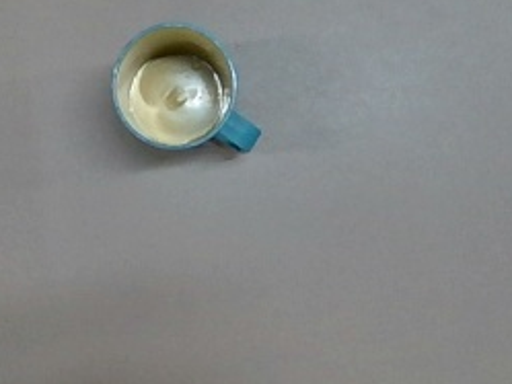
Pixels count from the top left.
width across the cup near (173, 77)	3.5 inches.
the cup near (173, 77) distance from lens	24.1 inches.
